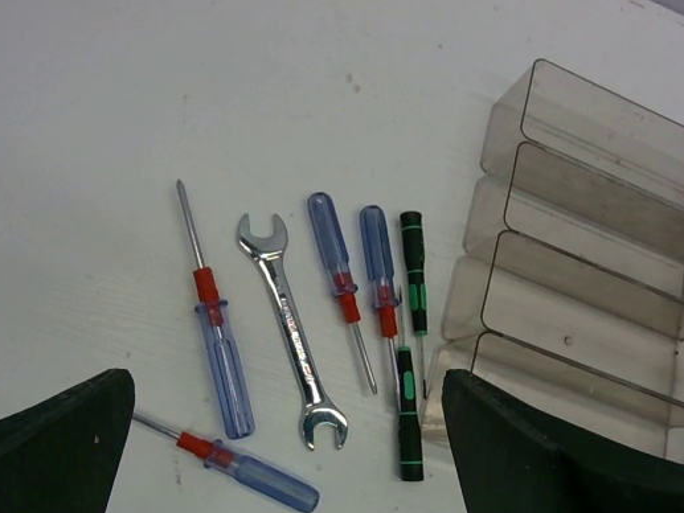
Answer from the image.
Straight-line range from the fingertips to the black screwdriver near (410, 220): 28.6 centimetres.
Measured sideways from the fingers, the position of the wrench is 2.3 centimetres left.
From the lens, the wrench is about 38.4 centimetres away.
